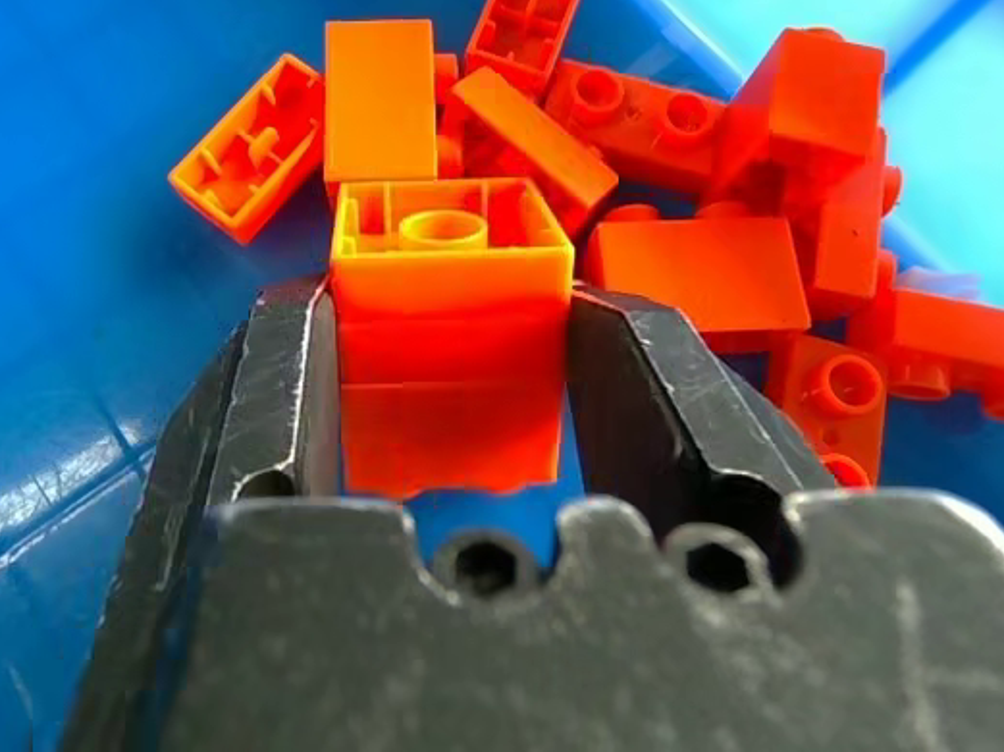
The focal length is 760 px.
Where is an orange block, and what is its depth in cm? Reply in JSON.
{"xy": [446, 319], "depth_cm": 9.9}
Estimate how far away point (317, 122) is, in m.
0.140
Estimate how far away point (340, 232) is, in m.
0.101
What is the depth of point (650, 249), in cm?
12.5
